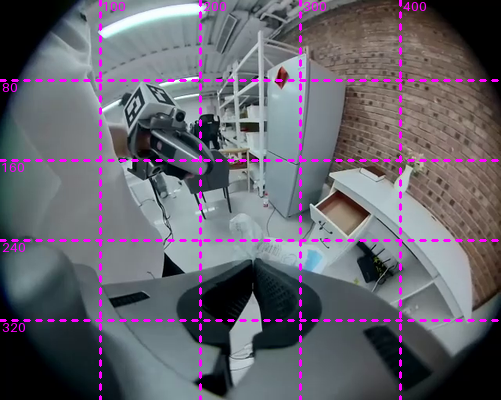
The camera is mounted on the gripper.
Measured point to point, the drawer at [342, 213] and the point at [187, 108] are 7.21 m apart.
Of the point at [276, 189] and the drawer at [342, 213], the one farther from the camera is the point at [276, 189].
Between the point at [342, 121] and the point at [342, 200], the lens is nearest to the point at [342, 200].
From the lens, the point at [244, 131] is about 2.38 m away.
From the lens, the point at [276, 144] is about 1.24 m away.
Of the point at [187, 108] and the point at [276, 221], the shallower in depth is the point at [276, 221].
